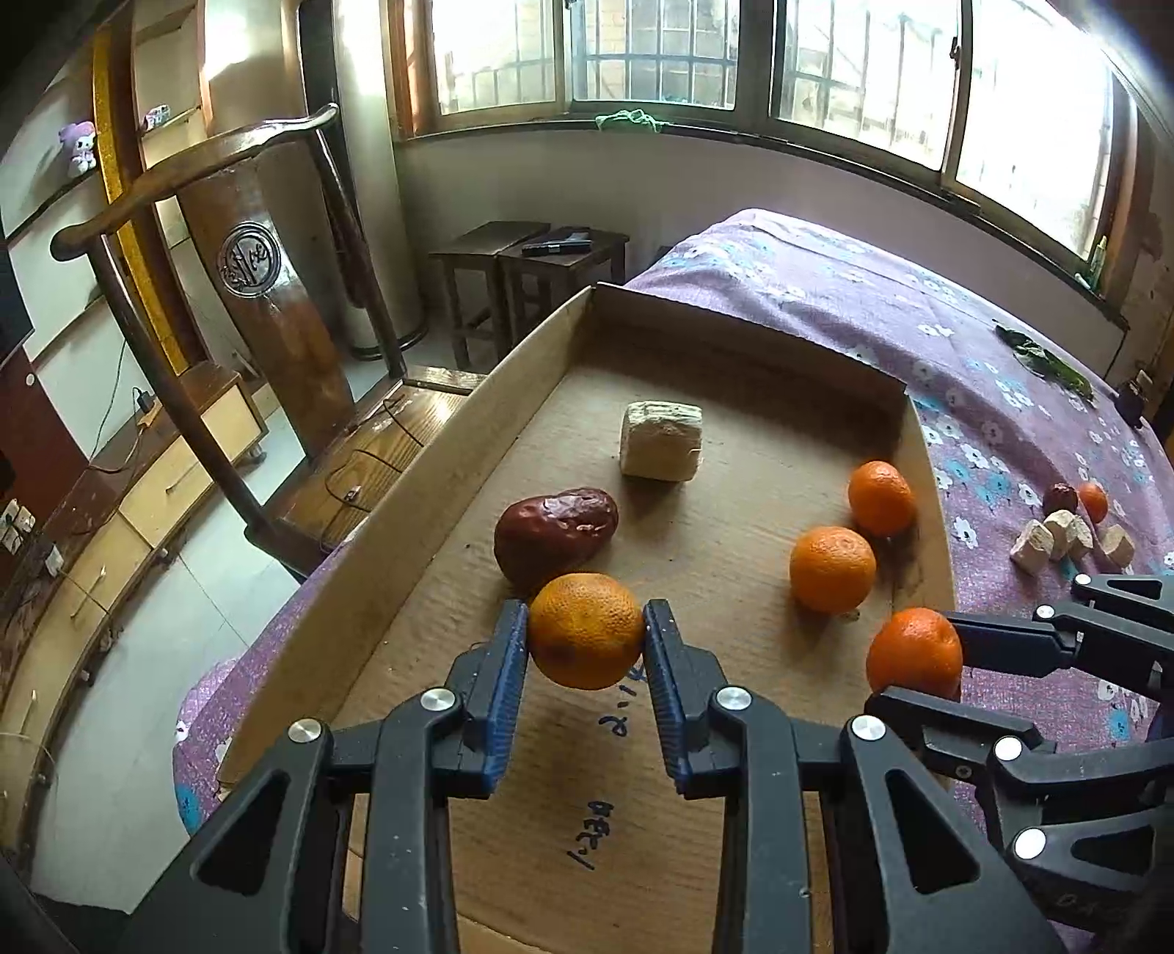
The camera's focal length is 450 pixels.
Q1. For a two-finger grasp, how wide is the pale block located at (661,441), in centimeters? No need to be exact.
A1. 3 cm.

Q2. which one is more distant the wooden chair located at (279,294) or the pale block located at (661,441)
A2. The wooden chair.

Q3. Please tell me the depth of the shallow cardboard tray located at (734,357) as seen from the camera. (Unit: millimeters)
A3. 247 mm.

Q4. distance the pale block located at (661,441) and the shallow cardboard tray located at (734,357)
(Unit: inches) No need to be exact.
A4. 4 in.

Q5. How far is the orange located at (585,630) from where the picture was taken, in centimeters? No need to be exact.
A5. 11 cm.

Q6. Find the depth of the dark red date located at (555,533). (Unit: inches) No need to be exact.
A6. 6 in.

